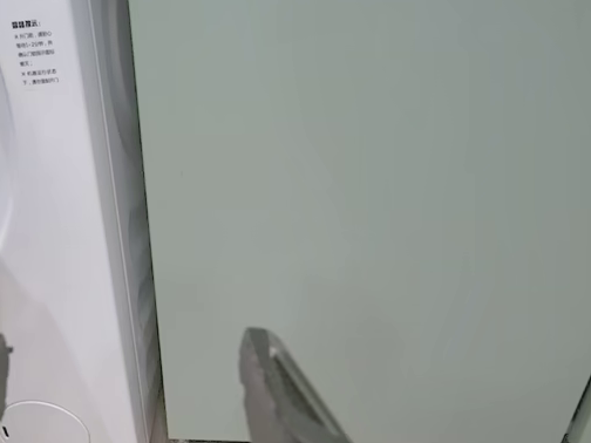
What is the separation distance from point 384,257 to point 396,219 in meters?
0.037

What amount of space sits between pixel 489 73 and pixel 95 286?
358mm

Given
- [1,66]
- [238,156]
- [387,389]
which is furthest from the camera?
[387,389]

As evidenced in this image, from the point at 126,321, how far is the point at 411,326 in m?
0.267

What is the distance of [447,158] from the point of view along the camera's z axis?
501 millimetres

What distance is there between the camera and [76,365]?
55.5 cm

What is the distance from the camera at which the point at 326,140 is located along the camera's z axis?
18.85 inches

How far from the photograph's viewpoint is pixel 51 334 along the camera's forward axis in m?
0.533

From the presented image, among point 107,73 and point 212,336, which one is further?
point 212,336

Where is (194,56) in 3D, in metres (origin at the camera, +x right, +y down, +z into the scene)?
(-0.074, -0.122, 0.431)

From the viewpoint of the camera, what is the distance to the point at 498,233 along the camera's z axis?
0.541m

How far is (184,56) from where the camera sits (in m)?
0.430

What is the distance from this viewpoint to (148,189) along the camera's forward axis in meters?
0.476

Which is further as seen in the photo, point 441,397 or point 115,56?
point 441,397

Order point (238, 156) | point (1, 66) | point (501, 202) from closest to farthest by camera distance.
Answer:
1. point (1, 66)
2. point (238, 156)
3. point (501, 202)

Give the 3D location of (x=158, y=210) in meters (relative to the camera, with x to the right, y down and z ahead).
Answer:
(-0.114, -0.009, 0.487)

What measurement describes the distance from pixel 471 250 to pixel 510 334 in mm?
106

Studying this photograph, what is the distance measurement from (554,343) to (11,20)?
55.2 centimetres

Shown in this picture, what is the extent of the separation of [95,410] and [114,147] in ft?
1.002

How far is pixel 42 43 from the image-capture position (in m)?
0.402

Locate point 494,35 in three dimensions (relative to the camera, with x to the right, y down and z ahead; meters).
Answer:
(0.133, -0.128, 0.460)

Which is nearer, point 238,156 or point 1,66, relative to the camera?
point 1,66

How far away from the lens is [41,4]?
38.9 cm
